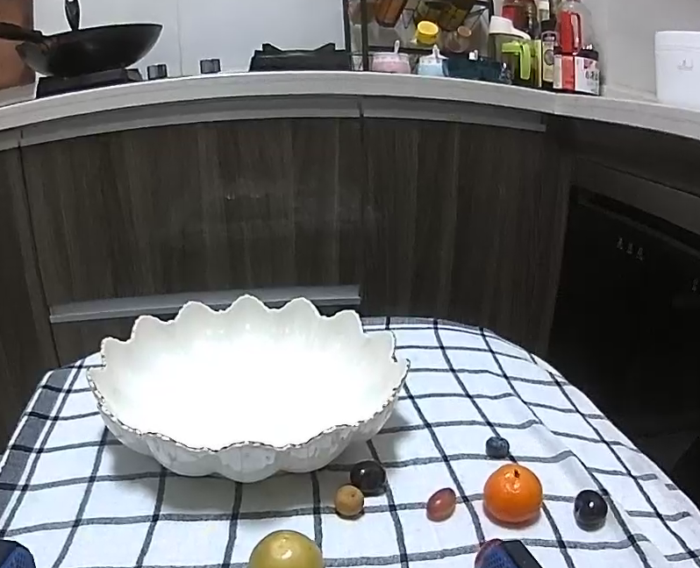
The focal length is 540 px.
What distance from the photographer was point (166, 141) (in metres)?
0.853

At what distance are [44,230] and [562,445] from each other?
87.5 centimetres

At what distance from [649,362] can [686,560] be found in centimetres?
51.0

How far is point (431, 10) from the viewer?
124.1 centimetres

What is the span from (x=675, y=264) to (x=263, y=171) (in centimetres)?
67.1

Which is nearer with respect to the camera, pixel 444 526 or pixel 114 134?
pixel 444 526

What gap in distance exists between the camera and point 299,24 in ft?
4.389

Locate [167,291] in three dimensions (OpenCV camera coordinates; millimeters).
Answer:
(-327, 8, 940)

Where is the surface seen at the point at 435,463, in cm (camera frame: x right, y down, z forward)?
(7.6, 14.9, 43.9)

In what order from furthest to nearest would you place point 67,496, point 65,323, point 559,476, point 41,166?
point 65,323 → point 41,166 → point 559,476 → point 67,496

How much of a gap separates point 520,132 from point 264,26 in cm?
75.4

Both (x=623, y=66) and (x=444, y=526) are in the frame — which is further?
(x=623, y=66)

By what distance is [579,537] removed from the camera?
0.347 m

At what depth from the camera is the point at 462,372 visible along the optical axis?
593mm

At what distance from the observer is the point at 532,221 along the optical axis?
3.347 ft

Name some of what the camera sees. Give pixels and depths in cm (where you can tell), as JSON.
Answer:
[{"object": "black wok", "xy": [88, 45], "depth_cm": 93.2}, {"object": "counter run dark wood cabinets", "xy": [195, 216], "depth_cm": 90.6}, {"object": "white kitchen counter", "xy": [264, 88], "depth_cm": 83.8}, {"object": "black spice rack", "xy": [417, 14], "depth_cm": 125.4}, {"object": "white rice cooker", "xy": [691, 68]}, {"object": "built-in black dishwasher", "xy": [684, 320], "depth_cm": 67.6}]

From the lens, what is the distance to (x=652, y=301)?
749 millimetres

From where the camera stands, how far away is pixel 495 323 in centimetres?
108.3
